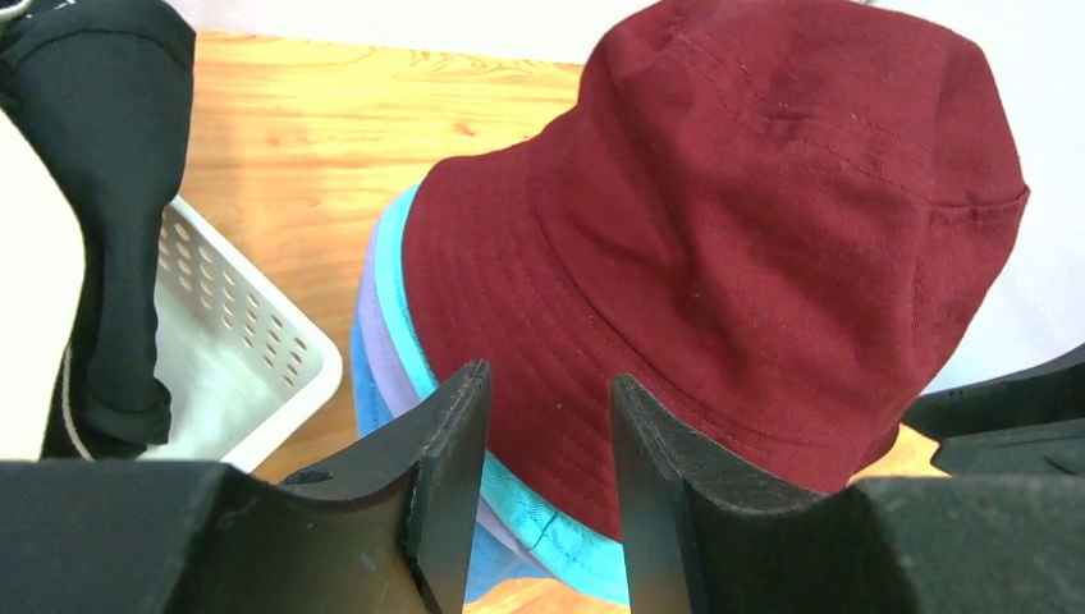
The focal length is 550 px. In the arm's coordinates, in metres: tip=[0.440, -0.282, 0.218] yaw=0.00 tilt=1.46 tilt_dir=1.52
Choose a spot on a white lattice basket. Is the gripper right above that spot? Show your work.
White lattice basket: at (250, 363)
Where the gripper would land: (519, 408)
Offset right in the image ≈ -0.094 m
Offset up in the image ≈ 0.071 m
Image right, in the arm's axes = (cos(yaw), sin(yaw)) = (cos(0.00), sin(0.00)) = (1.000, 0.000)
Image up, in the arm's axes = (-sin(yaw), cos(yaw)) = (0.000, 1.000)
Move = offset right * image right + offset up * image up = -0.094 * (1.000, 0.000) + 0.071 * (0.000, 1.000) = (-0.094, 0.071) m
New position = tip + move = (0.440, -0.282) + (-0.094, 0.071) = (0.346, -0.211) m
Distance to move = sqrt((-0.094)^2 + 0.071^2) = 0.118 m
Lined up (within 0.02 m)? 0.118 >= 0.02, so no
